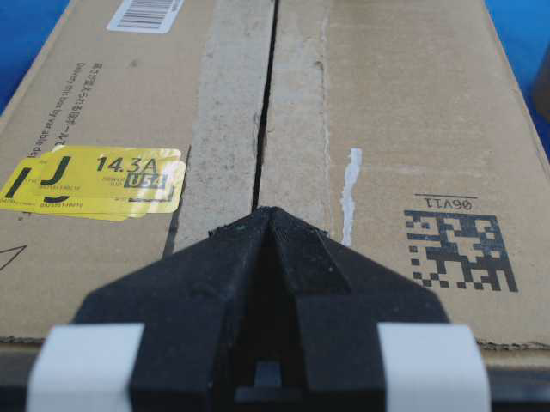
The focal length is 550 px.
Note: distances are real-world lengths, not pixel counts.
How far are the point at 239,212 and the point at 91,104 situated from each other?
92 millimetres

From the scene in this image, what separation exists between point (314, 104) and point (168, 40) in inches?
3.42

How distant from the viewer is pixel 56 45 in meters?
0.272

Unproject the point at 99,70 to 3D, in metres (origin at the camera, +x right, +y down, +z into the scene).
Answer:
(-0.078, -0.062, 0.257)

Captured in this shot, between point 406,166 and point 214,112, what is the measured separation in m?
0.084

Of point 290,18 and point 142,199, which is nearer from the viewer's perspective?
point 142,199

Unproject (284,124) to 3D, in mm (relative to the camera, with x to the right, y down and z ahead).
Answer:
(8, -32, 230)

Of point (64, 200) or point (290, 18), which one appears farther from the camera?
point (290, 18)

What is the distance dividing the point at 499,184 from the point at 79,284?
0.154 m

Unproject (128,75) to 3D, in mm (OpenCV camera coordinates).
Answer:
(-63, -58, 253)

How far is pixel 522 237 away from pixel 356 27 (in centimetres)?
14.9

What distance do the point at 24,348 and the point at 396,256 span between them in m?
0.123

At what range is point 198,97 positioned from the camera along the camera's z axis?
0.242m

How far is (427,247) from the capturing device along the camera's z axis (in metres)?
0.182

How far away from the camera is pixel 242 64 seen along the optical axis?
0.260 meters

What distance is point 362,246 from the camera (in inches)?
7.33

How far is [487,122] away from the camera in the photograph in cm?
23.3

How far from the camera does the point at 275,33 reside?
0.925 feet

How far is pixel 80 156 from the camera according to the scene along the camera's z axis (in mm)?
213

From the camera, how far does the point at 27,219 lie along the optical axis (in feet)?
0.624

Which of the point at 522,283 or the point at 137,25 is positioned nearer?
the point at 522,283
